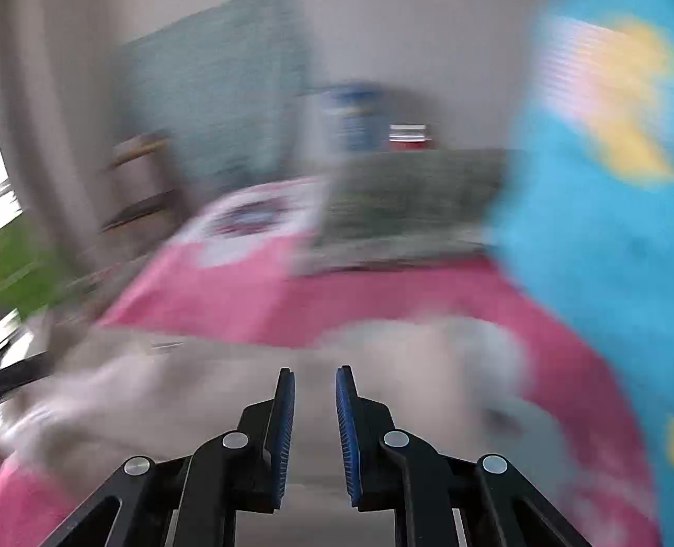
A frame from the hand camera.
Checking: how far is the surface at (409, 269) from my camera right now? Tell me briefly.
=> The depth is 13.4 in.
Give the depth of the surface at (285, 276) relative to the camera. Tell me briefly.
=> Close to 13.9 in.
Work out whether the surface at (319, 538) or the surface at (254, 88) is the more distant one. Tell me briefly.
=> The more distant is the surface at (254, 88).
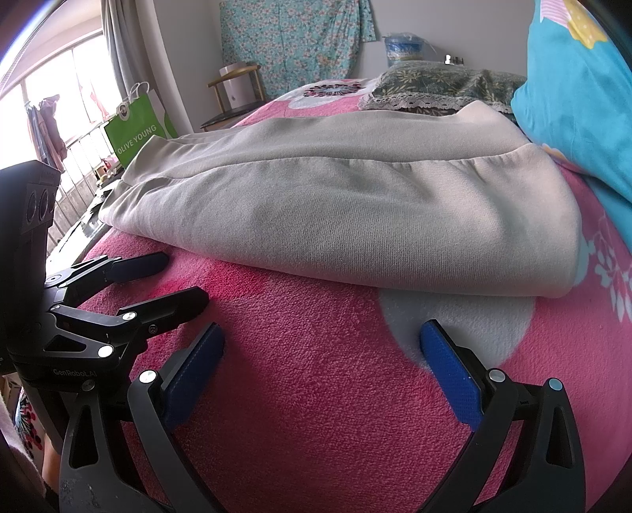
Checking: how far is the surface at (279, 56) from my camera right now? Tell me briefly.
=> The depth is 55.6 in.
Give the depth of the surface at (198, 193) relative to the camera. Tell me briefly.
=> Close to 5.6 in.
Work out whether the surface at (376, 75) or the surface at (491, 271) is the more distant one. Tell me briefly.
=> The more distant is the surface at (376, 75).
